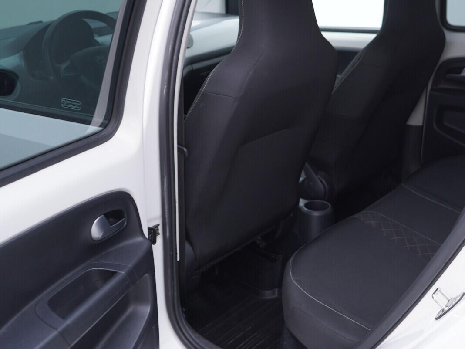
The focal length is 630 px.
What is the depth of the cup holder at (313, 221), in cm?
193.0
